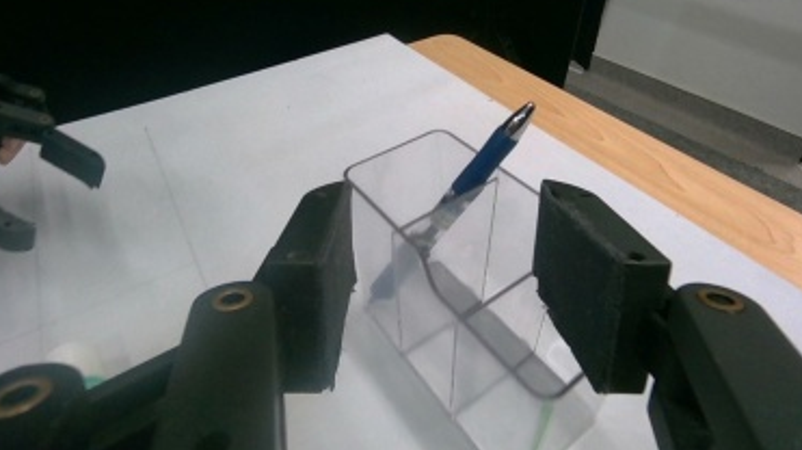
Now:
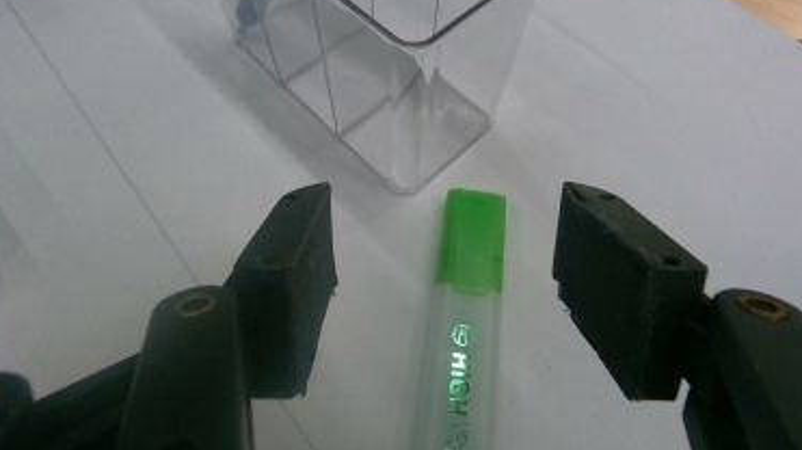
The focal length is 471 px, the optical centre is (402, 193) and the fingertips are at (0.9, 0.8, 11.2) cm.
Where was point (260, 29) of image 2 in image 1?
[394, 305]
